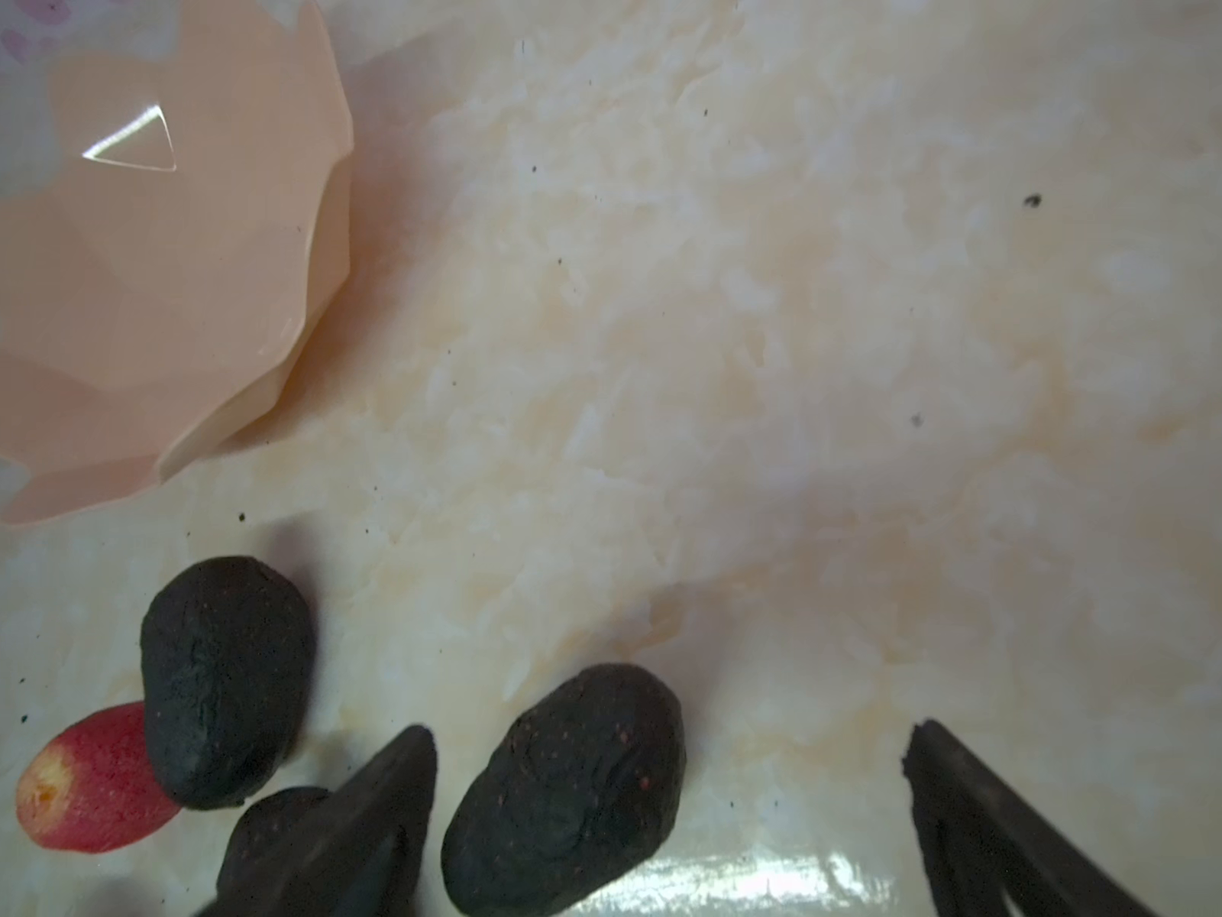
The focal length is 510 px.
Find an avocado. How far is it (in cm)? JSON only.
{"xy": [231, 622], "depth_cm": 20.2}
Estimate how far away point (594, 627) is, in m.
0.200
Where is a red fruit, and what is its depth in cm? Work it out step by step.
Pixel: (93, 804)
Endpoints: (68, 728), (110, 849)
Span in the image = √((110 − 68)² + (849 − 728)²) = 128 px
Actual span ≈ 4.8 cm
Distance = focal length × actual span / span in the image = 510 × 4.8 / 128 = 19.1 cm
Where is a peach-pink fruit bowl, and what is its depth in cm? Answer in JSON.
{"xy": [160, 278], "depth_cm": 29.6}
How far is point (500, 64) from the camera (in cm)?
27.5
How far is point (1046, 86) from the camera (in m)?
0.192
